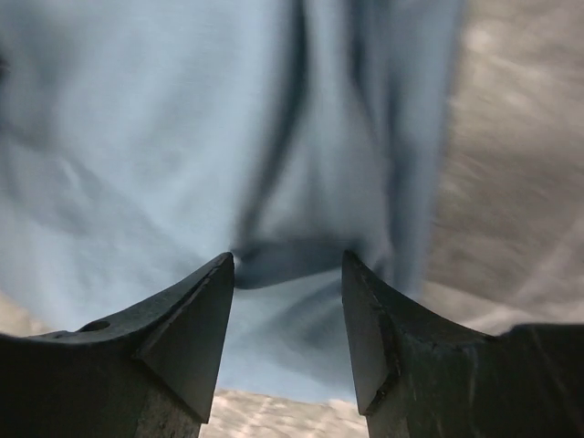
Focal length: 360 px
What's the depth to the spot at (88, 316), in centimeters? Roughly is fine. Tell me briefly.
Close to 25 cm.
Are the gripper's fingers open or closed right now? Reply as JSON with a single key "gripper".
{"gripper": "open"}
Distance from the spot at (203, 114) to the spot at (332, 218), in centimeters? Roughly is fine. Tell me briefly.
Close to 7 cm.
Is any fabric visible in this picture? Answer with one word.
Yes
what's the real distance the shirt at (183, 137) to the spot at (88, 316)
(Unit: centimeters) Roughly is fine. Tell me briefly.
17 cm or so.
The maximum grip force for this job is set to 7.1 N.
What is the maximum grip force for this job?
The maximum grip force is 7.1 N.
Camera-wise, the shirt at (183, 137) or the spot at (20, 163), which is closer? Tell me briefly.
The shirt at (183, 137), I think.
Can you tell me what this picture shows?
Two dark gripper fingers reach in over a rumpled blue-grey cloth lying on a blurry brownish-grey surface.
